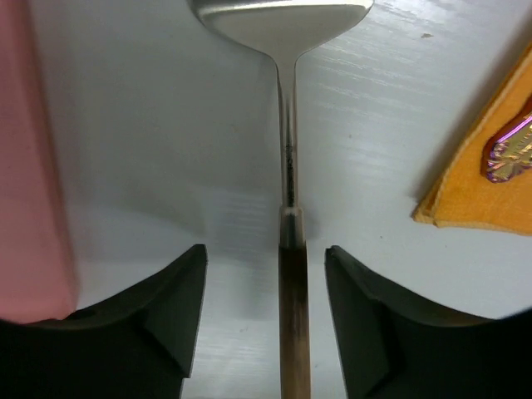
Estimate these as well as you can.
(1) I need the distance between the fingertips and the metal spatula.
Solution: Approx. 3.5 inches.
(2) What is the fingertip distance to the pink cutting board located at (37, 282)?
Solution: Approx. 4.8 inches.
